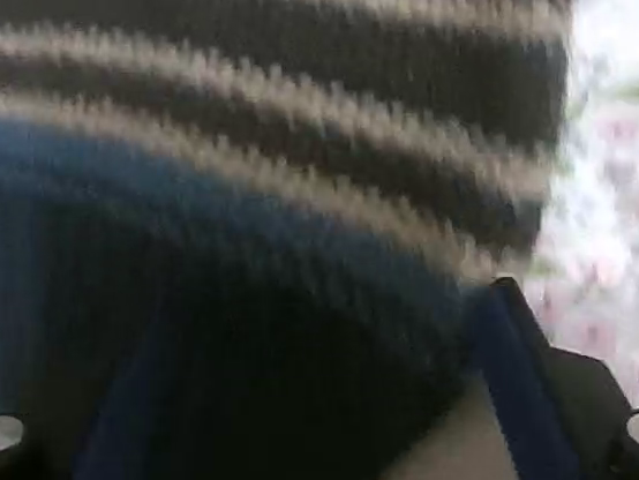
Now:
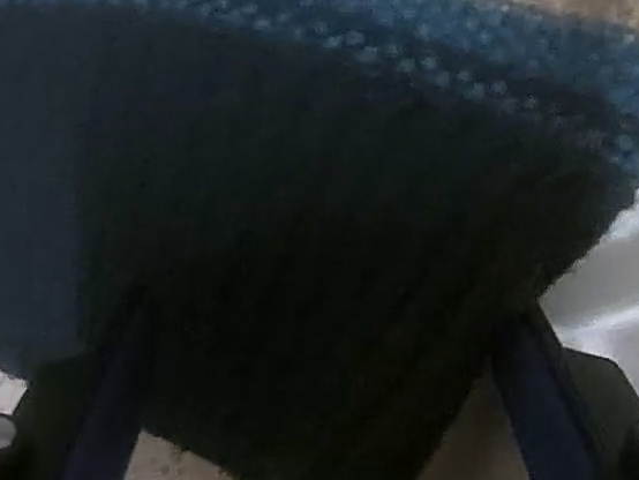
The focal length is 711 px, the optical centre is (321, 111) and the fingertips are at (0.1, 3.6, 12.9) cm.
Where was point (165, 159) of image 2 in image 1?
[102, 326]
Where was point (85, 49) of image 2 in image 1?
[33, 226]
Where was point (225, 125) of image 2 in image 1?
[148, 307]
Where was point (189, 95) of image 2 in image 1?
[120, 279]
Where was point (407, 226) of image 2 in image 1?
[289, 395]
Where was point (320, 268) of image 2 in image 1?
[224, 419]
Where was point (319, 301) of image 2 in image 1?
[225, 443]
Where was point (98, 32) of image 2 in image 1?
[44, 215]
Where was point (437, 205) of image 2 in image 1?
[311, 383]
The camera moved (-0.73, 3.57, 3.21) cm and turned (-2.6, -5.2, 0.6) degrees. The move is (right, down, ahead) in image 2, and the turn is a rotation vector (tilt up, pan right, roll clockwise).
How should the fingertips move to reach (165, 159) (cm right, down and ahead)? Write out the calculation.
Same point in image 1: (102, 326)
Lens distortion: too large to triangulate
Depth by eye ≈ 13.5 cm
Right of the camera = (x − centre x) × depth / focal length = (165 − 321) × 13.5 / 711 = -3.0 cm
Down from the camera = (y − centre y) × depth / focal length = (159 − 111) × 13.5 / 711 = 0.9 cm
Offset = (right, down, depth) − fingertips = (-3.0, 0.9, 13.5) − (0.1, 3.6, 12.9) = (-3.1, -2.7, 0.6) cm
Is that point where the fingertips would close? no
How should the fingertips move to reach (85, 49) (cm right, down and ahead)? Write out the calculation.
Same point in image 1: (33, 226)
Lens distortion: too large to triangulate
Depth by eye ≈ 14.6 cm
Right of the camera ≈ -5.1 cm
Down from the camera ≈ -1.3 cm
Offset = (right, down, depth) − fingertips = (-5.1, -1.3, 14.6) − (0.1, 3.6, 12.9) = (-5.2, -4.9, 1.7) cm
Is that point where the fingertips would close? no
